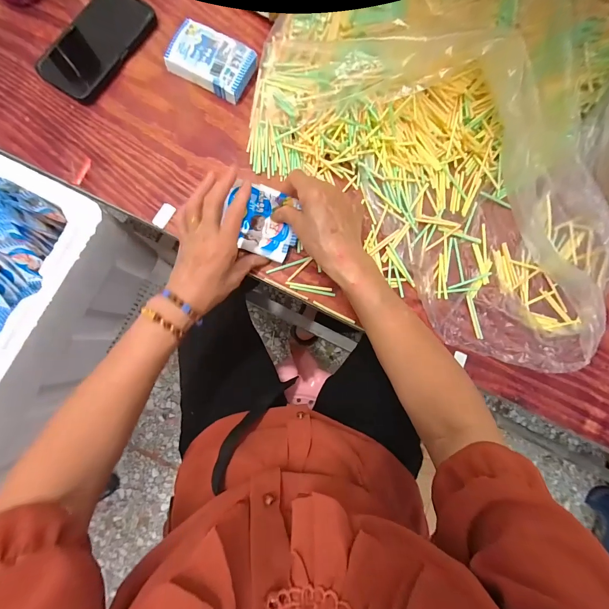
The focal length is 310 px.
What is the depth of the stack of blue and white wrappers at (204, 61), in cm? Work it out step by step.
Edge pixels: (171, 39), (251, 80)
True size ≈ 12.2 cm
Size in pixels = √((251 − 171)² + (80 − 39)²) = 90 px
Distance = focal length × true size ÷ size in pixels = 310 × 12.2 ÷ 90 = 42.0 cm
